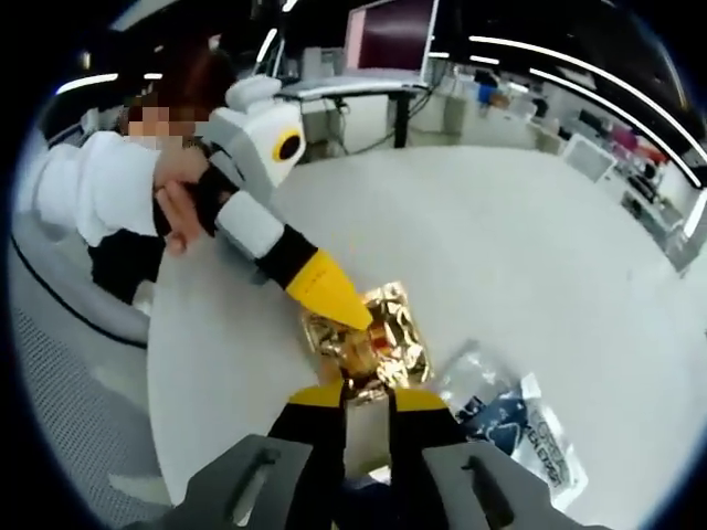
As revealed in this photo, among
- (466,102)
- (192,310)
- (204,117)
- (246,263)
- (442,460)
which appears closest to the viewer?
(442,460)

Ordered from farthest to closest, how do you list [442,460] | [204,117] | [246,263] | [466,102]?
[466,102] > [246,263] > [204,117] > [442,460]

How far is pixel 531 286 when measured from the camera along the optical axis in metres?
0.18

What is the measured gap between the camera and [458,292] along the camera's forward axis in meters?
0.17

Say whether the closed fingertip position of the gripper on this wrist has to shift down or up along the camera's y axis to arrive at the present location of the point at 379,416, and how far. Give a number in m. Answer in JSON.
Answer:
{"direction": "down", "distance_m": 0.024}

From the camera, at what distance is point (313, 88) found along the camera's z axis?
0.28 m

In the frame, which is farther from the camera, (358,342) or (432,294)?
(432,294)

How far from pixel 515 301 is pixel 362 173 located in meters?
0.26

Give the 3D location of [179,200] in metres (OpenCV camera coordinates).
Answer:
(-0.123, -0.050, 0.110)

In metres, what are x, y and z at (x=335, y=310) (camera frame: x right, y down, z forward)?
(-0.016, 0.017, 0.114)

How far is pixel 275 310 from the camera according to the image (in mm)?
161

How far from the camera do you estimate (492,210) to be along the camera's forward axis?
0.26 m

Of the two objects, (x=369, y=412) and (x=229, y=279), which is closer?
(x=369, y=412)

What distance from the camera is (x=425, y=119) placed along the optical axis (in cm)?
273.8

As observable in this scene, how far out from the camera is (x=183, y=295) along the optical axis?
0.17 meters

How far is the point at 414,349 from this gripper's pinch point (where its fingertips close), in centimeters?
2.0

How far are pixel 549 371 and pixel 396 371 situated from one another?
4.76 inches

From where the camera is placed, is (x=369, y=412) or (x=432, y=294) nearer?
(x=369, y=412)

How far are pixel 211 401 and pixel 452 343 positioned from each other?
0.17 meters

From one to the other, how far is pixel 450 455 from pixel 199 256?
26.0 cm

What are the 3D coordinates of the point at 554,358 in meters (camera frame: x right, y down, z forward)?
(0.144, 0.064, 0.131)

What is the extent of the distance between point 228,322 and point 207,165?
11.2 centimetres

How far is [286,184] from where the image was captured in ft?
0.96

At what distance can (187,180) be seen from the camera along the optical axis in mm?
104

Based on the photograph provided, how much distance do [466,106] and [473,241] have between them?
2813mm

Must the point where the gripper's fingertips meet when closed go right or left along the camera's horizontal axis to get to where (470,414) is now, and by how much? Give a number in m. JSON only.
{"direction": "right", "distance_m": 0.048}

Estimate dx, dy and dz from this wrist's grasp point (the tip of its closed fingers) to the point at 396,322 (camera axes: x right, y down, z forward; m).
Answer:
(0.004, -0.029, 0.003)
